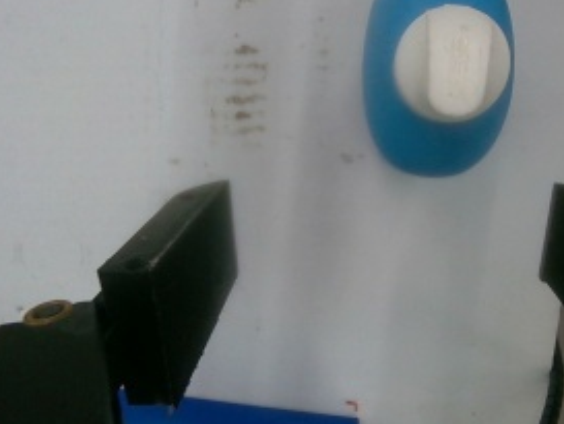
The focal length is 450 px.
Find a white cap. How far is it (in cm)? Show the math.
Pixel: (453, 50)
Endpoints: (395, 63), (509, 63)
Apparent span = 509 - 395 = 114 px
Actual span ≈ 3.2 cm
Depth = focal length × actual span / apparent span = 450 × 3.2 / 114 = 12.6 cm
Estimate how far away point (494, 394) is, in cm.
33.4
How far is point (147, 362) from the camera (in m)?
0.073
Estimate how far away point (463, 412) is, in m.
0.337
